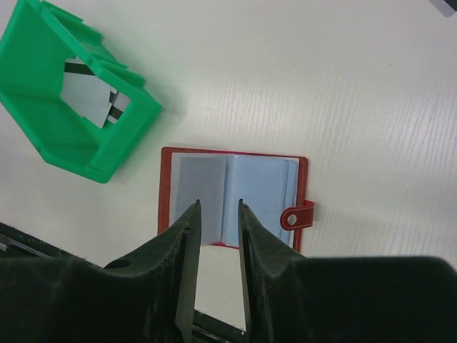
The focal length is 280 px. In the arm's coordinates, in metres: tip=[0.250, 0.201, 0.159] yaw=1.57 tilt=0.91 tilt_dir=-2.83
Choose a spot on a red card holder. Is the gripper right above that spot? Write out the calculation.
Red card holder: pixel (297, 218)
Spot straight below the gripper: (276, 189)
Error right in the image ≈ 0.023 m
Error up in the image ≈ -0.024 m
Image right, in the arm's axes = (cos(yaw), sin(yaw)) = (cos(1.57), sin(1.57)) = (0.001, 1.000)
Image up, in the arm's axes = (-sin(yaw), cos(yaw)) = (-1.000, 0.001)
Move = error right · image right + error up · image up = 0.023 · (0.001, 1.000) + (-0.024) · (-1.000, 0.001) = (0.024, 0.023) m
New position = tip + move = (0.250, 0.201) + (0.024, 0.023) = (0.274, 0.224) m
Length of the move = √(0.024² + 0.023²) = 0.033 m
Lined up (within 0.02 m)? 0.033 ≥ 0.02, so no
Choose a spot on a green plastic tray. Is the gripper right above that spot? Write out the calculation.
Green plastic tray: pixel (43, 35)
Spot straight below the gripper: (276, 189)
Error right in the image ≈ -0.263 m
Error up in the image ≈ 0.181 m
Image right, in the arm's axes = (cos(yaw), sin(yaw)) = (cos(1.57), sin(1.57)) = (0.001, 1.000)
Image up, in the arm's axes = (-sin(yaw), cos(yaw)) = (-1.000, 0.001)
Move = error right · image right + error up · image up = -0.263 · (0.001, 1.000) + 0.181 · (-1.000, 0.001) = (-0.181, -0.263) m
New position = tip + move = (0.250, 0.201) + (-0.181, -0.263) = (0.069, -0.062) m
Length of the move = √((-0.181)² + (-0.263)²) = 0.319 m
Lined up (within 0.02 m)? 0.319 ≥ 0.02, so no
